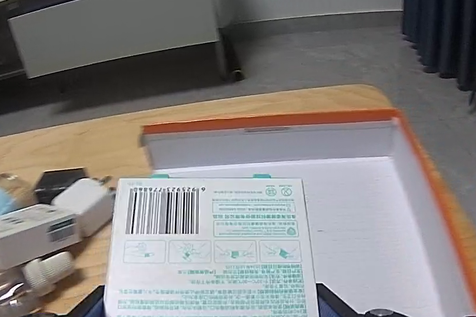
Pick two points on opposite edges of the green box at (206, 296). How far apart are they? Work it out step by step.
True size ≈ 6.0 cm
Edges: (104, 295), (316, 299)
Size in pixels = √((316 − 104)² + (299 − 295)²) = 212 px
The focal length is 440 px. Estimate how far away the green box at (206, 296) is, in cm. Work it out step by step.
Depth = focal length × true size / size in pixels = 440 × 6.0 / 212 = 12.5 cm
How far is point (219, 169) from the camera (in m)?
0.40
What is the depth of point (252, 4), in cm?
161.6
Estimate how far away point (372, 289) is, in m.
0.27
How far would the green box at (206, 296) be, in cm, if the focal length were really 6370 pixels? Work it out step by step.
Depth = focal length × true size / size in pixels = 6370 × 6.0 / 212 = 180.3 cm
